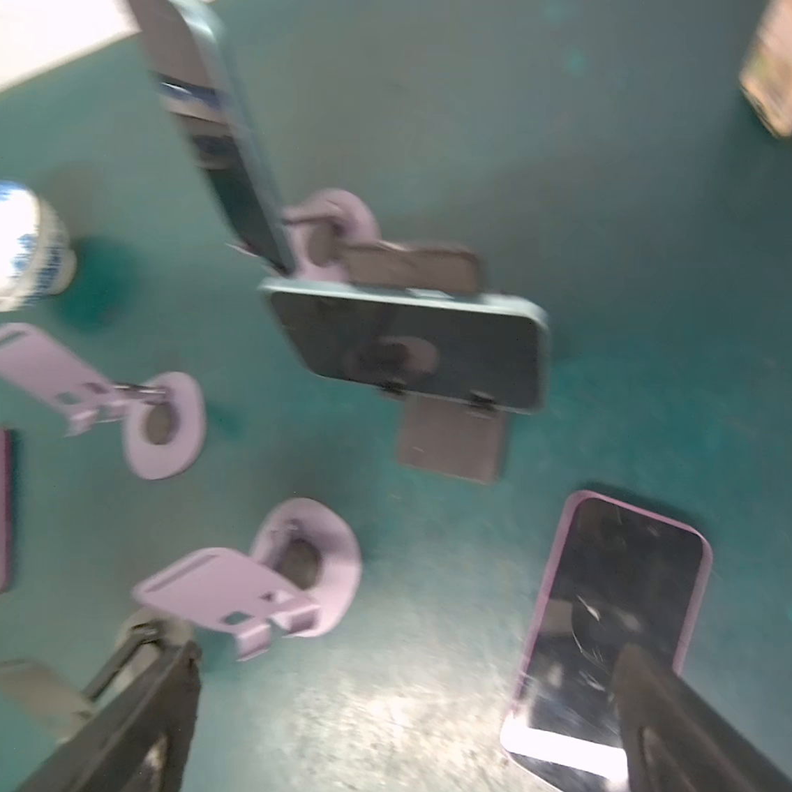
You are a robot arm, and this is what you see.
How far in front of the tool tip does the black phone stand at 453,441 sit along the approach axis, ignoring sideways offset?
Roughly 7.7 inches.
Is the pointing axis of your fingers within 1 inch of the black phone stand at 453,441? Reply YES or NO.
NO
